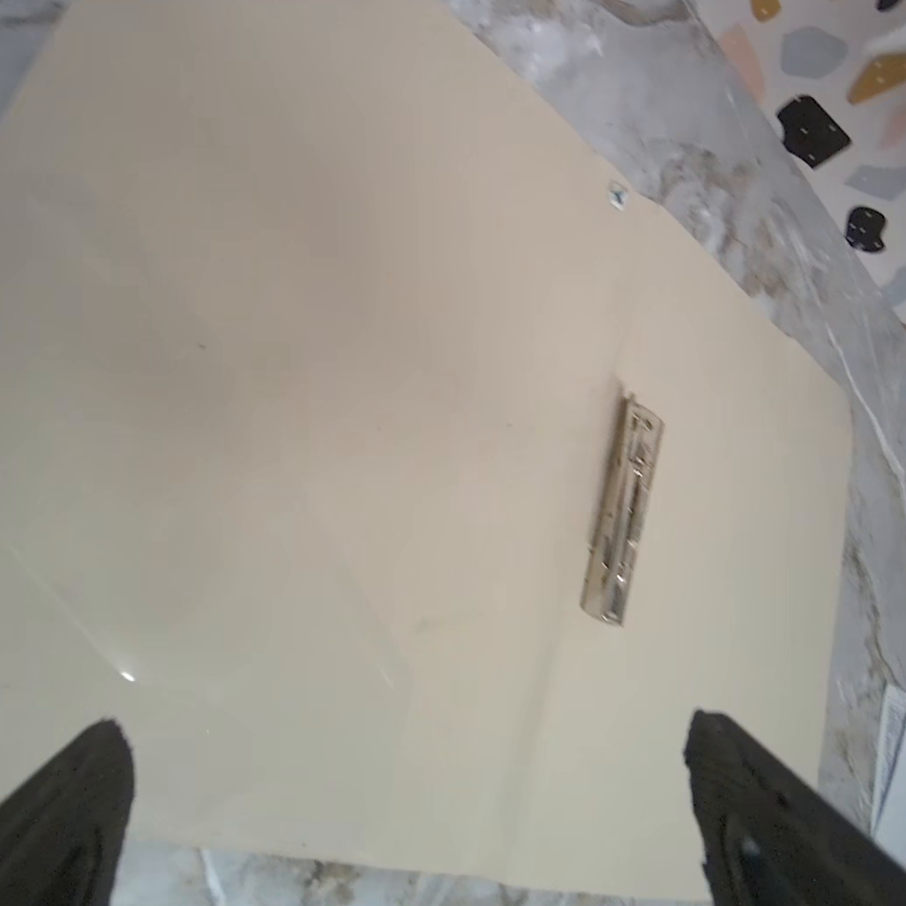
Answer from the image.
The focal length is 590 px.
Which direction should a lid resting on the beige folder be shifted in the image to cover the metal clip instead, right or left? right
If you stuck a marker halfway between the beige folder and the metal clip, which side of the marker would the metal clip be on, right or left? right
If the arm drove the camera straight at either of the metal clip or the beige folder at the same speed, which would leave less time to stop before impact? the beige folder
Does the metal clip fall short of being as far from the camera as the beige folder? no
